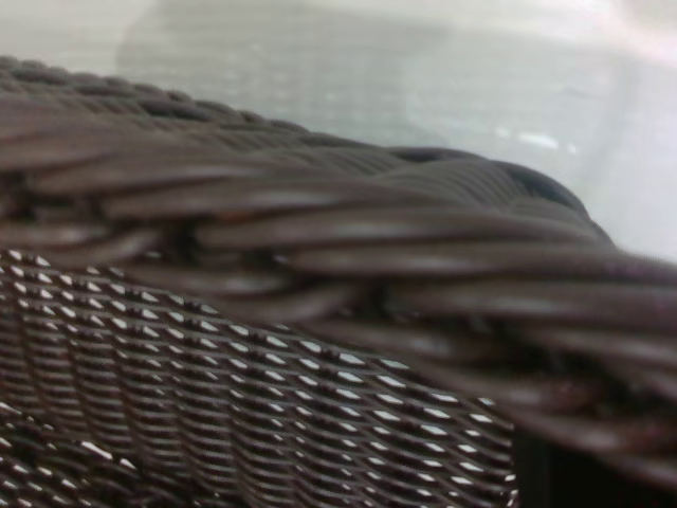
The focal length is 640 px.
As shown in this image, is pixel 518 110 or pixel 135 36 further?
pixel 135 36

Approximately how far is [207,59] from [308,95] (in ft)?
0.148

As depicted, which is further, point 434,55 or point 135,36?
point 135,36

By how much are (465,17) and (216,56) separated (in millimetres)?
98

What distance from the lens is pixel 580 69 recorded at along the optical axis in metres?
0.208

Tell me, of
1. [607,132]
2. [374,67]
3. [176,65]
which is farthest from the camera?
[176,65]

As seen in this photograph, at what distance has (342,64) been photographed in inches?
9.32

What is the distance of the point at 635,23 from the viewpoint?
0.198 m

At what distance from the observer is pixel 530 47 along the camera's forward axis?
8.32 inches

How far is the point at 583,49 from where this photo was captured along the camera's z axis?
206mm

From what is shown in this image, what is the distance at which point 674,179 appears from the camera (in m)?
0.206

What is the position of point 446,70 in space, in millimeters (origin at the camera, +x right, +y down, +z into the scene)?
(39, -65, 223)

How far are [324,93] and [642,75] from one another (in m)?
0.107

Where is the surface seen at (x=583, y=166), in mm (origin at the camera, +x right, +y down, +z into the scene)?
(83, -31, 215)

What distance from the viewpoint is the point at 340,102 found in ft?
0.790

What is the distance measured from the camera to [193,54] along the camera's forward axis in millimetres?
258

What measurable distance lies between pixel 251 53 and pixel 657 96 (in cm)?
14.3

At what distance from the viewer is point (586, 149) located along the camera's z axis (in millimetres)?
213

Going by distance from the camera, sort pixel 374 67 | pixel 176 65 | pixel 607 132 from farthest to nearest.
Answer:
pixel 176 65
pixel 374 67
pixel 607 132

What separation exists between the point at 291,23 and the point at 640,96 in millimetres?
123

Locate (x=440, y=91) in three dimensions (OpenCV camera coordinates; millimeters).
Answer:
(38, -59, 226)
